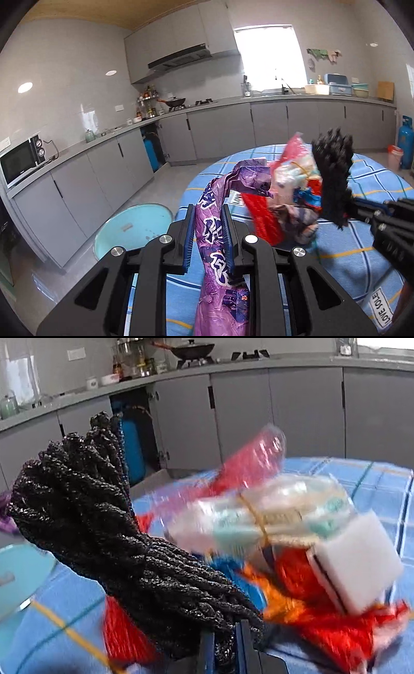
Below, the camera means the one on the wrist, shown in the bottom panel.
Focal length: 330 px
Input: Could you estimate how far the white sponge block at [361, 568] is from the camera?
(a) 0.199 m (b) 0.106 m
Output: a
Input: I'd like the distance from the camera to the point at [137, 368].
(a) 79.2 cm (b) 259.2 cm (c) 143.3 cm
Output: b
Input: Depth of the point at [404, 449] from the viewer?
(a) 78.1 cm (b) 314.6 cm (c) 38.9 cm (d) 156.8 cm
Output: d
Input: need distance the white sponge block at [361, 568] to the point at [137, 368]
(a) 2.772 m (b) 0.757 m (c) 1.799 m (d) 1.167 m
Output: a
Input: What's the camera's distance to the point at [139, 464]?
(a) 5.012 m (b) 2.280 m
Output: b
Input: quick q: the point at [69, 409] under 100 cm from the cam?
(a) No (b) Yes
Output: a
